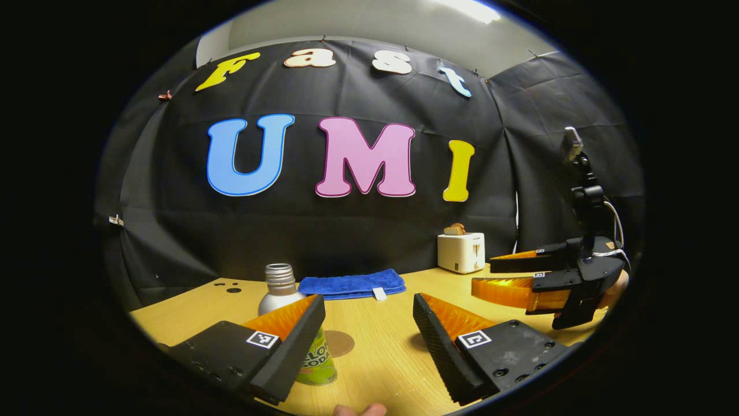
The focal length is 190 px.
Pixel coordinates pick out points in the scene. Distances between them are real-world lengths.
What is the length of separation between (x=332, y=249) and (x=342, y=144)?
0.359m

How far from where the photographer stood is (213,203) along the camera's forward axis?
432mm

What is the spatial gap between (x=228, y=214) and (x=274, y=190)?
0.594 ft

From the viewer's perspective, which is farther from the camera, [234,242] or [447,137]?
[447,137]

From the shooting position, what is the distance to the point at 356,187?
54.0 centimetres

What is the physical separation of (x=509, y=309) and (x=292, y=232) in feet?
1.950

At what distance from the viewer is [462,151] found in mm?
644

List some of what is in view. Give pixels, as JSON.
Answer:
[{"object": "round brown coaster", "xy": [339, 343]}, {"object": "desk", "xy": [381, 352]}, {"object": "bottle", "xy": [279, 291]}]

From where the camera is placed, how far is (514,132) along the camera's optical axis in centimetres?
57.2

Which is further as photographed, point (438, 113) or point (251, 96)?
point (438, 113)

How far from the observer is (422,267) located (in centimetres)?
61.7

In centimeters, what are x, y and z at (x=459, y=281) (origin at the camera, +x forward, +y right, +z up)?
(47.1, 26.5, -23.6)

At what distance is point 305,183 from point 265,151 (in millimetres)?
168

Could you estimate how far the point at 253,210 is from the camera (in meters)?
0.467

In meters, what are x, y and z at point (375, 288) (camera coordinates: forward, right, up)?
(0.456, 0.014, -0.232)

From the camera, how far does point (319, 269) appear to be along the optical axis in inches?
20.63

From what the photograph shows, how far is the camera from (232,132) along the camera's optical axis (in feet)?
1.364
